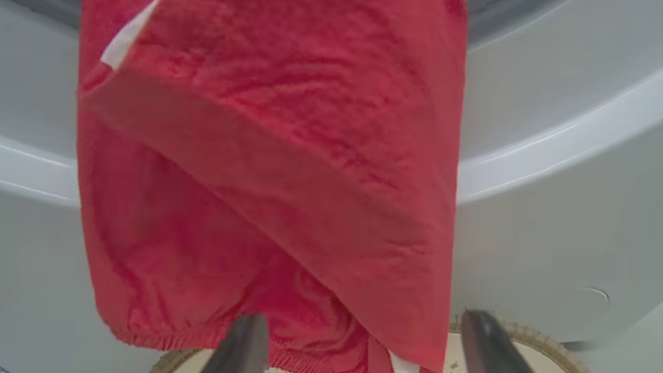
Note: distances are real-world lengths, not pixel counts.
the spot at pixel (11, 11) to the spot at pixel (480, 35) dist - 17 cm
true distance the spot at pixel (59, 179) to the spot at pixel (27, 17) - 7 cm
distance camera to the spot at pixel (480, 35) - 21 cm
more remote of the spot at pixel (59, 179) and the spot at pixel (581, 14) - The spot at pixel (59, 179)
